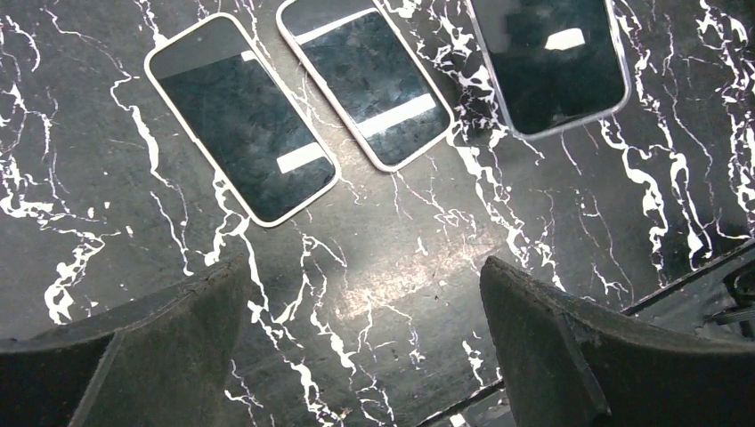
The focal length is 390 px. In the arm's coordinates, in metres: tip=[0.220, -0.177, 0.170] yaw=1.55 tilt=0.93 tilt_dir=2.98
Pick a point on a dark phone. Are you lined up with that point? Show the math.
Dark phone: at (554, 60)
Where the gripper would land if lowered straight down: (330, 247)
Gap right in the image: about 0.131 m
Gap up in the image: about 0.120 m
Image right, in the arm's axes = (cos(yaw), sin(yaw)) = (cos(1.55), sin(1.55)) = (0.021, 1.000)
Image up, in the arm's axes = (-sin(yaw), cos(yaw)) = (-1.000, 0.021)
Move = gap right * image right + gap up * image up = 0.131 * (0.021, 1.000) + 0.120 * (-1.000, 0.021) = (-0.117, 0.134) m
Target = tip + move = (0.220, -0.177) + (-0.117, 0.134) = (0.103, -0.043) m
Length of the move = sqrt((-0.117)^2 + 0.134^2) = 0.178 m
Lined up (within 0.02 m)? 0.178 >= 0.02, so no
